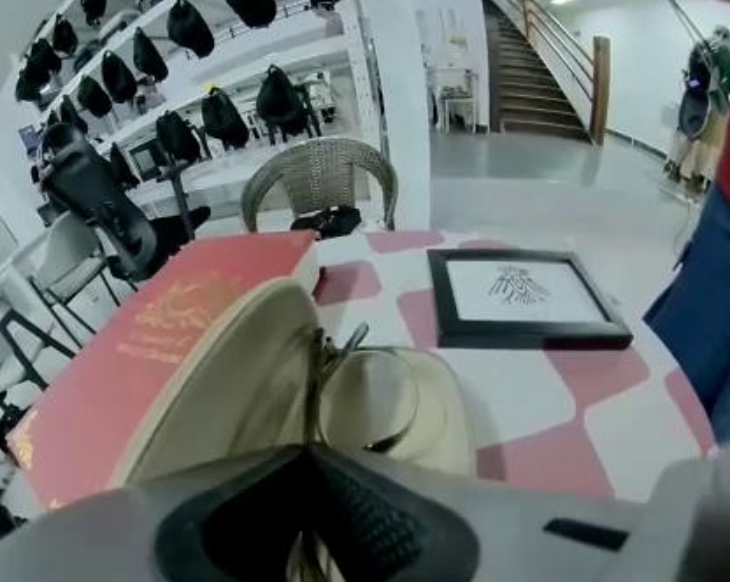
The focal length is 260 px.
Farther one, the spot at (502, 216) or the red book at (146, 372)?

spot at (502, 216)

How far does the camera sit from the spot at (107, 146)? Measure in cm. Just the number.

94

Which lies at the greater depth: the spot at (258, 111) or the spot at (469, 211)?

spot at (469, 211)

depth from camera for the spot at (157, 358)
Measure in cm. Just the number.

13

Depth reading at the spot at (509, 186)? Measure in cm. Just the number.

163

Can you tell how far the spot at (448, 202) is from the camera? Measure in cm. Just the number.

171

